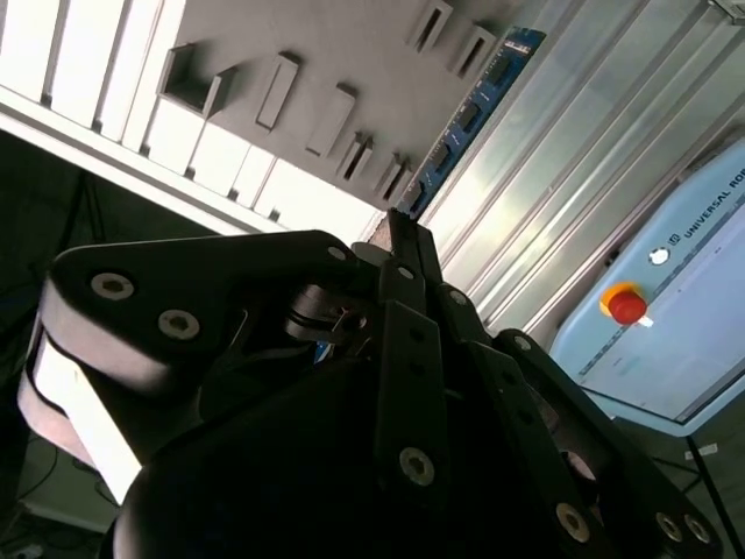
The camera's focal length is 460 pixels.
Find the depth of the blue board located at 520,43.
The camera is 163 mm from the blue board located at 520,43.
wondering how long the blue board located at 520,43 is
around 80 mm
